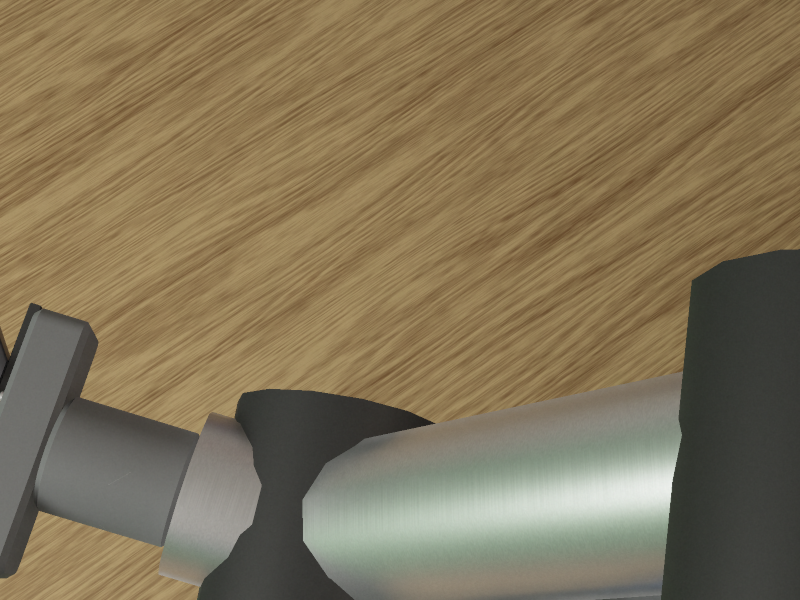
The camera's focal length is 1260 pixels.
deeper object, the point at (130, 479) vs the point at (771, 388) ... point at (130, 479)
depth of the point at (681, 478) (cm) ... 43.2
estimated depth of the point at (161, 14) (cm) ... 198.0
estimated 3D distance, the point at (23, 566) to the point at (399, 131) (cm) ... 82.8
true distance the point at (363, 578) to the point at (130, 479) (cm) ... 12.3
